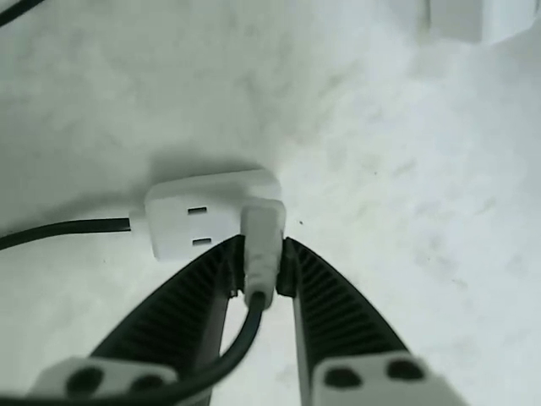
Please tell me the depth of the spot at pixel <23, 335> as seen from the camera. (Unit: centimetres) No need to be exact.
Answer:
15 cm
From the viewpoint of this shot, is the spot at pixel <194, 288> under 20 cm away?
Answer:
Yes
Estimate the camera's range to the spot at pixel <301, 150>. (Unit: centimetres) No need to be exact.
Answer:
14 cm
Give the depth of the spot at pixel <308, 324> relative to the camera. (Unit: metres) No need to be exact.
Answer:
0.09 m
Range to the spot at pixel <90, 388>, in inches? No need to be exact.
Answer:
3 in
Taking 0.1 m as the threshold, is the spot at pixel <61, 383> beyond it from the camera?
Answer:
No
